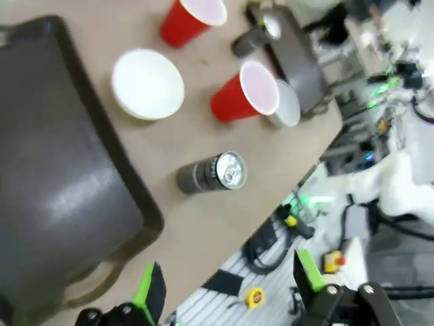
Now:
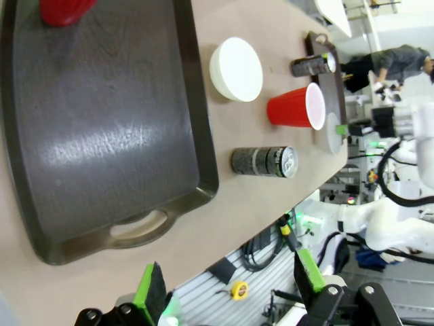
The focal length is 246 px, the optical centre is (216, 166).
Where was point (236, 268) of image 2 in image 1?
[243, 277]
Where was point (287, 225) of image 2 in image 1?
[290, 216]
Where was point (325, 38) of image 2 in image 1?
[272, 2]
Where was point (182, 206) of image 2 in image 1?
[126, 251]
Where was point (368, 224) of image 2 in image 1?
[381, 189]
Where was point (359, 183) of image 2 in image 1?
[370, 138]
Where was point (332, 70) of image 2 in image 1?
[276, 37]
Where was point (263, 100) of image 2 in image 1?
[203, 100]
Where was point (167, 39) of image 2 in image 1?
[63, 86]
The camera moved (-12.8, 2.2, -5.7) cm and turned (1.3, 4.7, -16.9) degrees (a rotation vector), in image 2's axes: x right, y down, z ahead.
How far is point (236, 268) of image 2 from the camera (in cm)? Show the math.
Same point in image 1: (243, 277)
Lens distortion: too large to triangulate
Depth ≈ 67.1 cm
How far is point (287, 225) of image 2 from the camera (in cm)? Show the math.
Same point in image 1: (290, 216)
Lens distortion: small
Without the rotation = (290, 216) rotated by (-1.3, -4.7, 16.9) degrees = (251, 237)
Shift in x = 251 − 287 = -36 px
Pixels from centre = 251 − 216 = 35 px
Depth = (focal length × move right − pixels from centre × move ahead) / shift = (246 × (-12.8) − 35 × (-5.7)) / (-36) = (-3148.8 − (-199.5)) / (-36) = -2949.3 / (-36) = 81.9 cm
